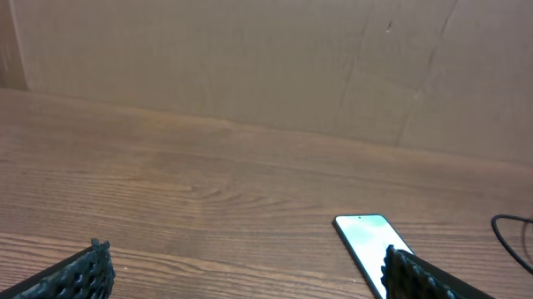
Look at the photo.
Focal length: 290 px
| the phone at [367, 232] fingertip range | 304 mm. |
